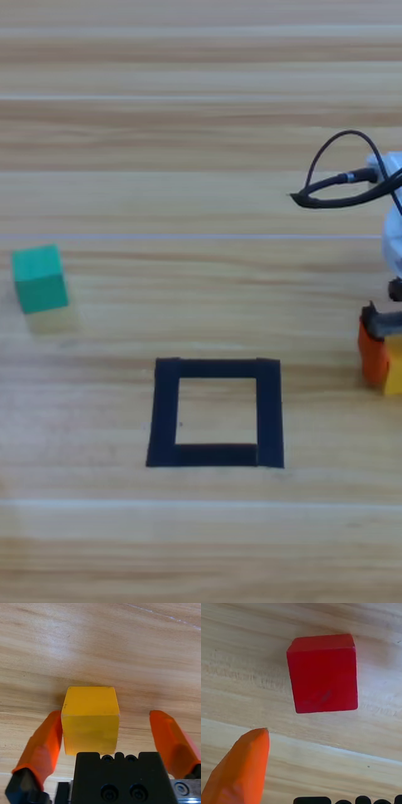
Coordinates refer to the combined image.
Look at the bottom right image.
Planning a pinch grasp: is the red cube seen at column 323, row 674 narrower than the 20 millimeters finger gap? (yes/no) no
What's the z-distance of the red cube seen at column 323, row 674 from the camera? Use a full sentence. The estimated depth of the red cube seen at column 323, row 674 from the camera is 155 millimeters.
